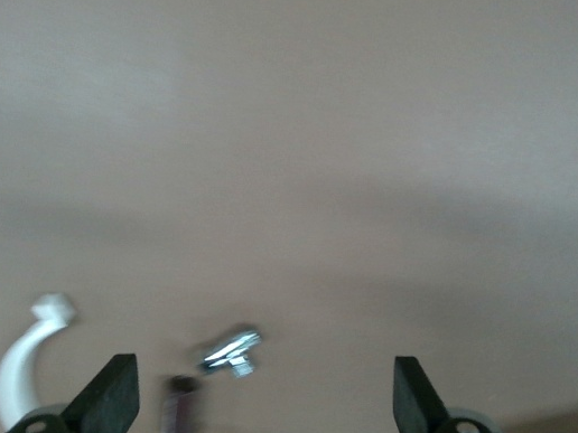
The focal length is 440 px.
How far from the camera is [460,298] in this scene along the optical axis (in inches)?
16.34

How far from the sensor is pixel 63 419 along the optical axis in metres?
0.116

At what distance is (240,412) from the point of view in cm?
42.9

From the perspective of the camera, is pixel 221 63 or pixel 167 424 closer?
pixel 221 63

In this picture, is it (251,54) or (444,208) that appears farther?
(444,208)

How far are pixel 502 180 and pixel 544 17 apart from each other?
0.145m

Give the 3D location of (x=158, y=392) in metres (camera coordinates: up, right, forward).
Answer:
(-0.171, -0.127, 0.422)

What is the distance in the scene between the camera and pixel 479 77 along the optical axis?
37.9 cm

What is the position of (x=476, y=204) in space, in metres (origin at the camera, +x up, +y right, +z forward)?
(0.011, 0.174, 0.399)

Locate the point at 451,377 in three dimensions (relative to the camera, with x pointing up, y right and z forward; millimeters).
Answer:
(-161, 163, 430)

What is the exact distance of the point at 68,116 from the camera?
0.374 metres

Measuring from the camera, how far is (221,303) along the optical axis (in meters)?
0.408

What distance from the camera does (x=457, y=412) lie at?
437mm

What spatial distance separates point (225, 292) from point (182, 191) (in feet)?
0.333

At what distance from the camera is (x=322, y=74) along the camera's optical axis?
1.228ft

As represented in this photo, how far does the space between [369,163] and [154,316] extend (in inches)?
9.61

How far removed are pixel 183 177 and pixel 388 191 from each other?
0.606ft

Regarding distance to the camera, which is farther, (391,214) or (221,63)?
(391,214)

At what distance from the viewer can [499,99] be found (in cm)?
38.3

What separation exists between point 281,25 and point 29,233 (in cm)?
29.0

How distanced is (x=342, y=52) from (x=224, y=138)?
4.95 inches
